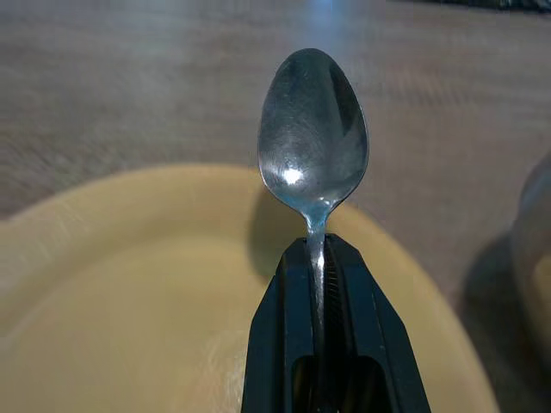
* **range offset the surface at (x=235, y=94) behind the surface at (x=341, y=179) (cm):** 15.6
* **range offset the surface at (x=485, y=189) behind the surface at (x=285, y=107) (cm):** 8.5
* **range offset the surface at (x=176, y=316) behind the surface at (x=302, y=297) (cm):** 5.5
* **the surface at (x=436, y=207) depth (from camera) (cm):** 19.3
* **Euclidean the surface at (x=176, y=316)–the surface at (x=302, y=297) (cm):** 7.4
